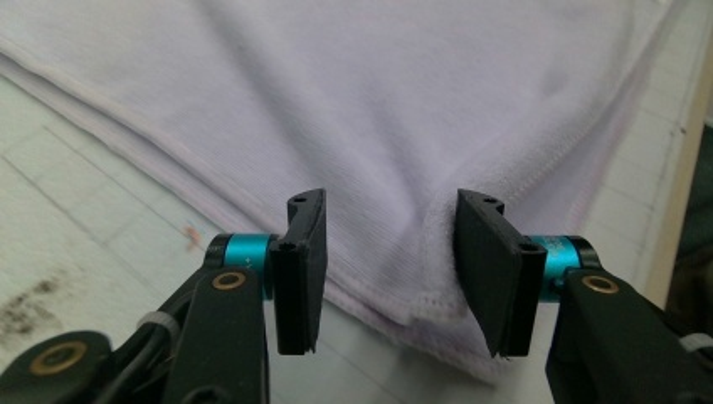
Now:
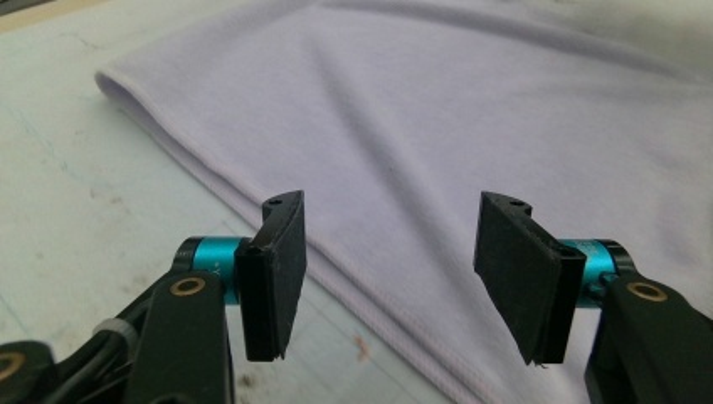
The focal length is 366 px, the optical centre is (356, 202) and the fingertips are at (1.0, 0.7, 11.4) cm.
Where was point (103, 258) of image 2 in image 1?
out of view
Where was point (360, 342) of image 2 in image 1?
[192, 233]
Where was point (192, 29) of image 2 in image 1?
out of view
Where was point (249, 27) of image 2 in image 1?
out of view
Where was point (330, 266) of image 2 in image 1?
[174, 165]
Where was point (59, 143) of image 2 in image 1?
out of view
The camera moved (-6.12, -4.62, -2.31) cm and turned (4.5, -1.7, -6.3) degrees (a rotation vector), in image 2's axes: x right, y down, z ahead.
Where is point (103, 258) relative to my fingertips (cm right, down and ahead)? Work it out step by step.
Match in image 1: out of view, so can't triangulate
Depth ≈ 17.6 cm
Right of the camera = (x - centre x) × depth / focal length = (103 - 356) × 17.6 / 366 = -12.2 cm
Down from the camera = (y - centre y) × depth / focal length = (258 - 202) × 17.6 / 366 = 2.7 cm
Offset = (right, down, depth) - fingertips = (-12.2, 2.7, 17.6) - (1.0, 0.7, 11.4) = (-13.2, 2.0, 6.2) cm
Between the fingers? no
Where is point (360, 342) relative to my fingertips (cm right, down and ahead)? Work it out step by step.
Match in image 1: (192, 233)
Lens distortion: small
Corrected for the turn = (192, 233) rotated by (-4.5, 1.7, 6.3) degrees = (200, 244)
Shift in x = 200 - 360 = -160 px
Pixels from centre = 200 - 356 = -156 px
Depth = (focal length × move right - pixels from centre × move ahead) / shift = (366 × (-6.12) - (-156) × (-2.31)) / (-160) = (-2239.92 - 360.36) / (-160) = -2600.28 / (-160) = 16.3 cm
Right of the camera = (x - centre x) × depth / focal length = (360 - 356) × 16.3 / 366 = 0.2 cm
Down from the camera = (y - centre y) × depth / focal length = (342 - 202) × 16.3 / 366 = 6.2 cm
Offset = (right, down, depth) - fingertips = (0.2, 6.2, 16.3) - (1.0, 0.7, 11.4) = (-0.8, 5.5, 4.9) cm
Between the fingers? no
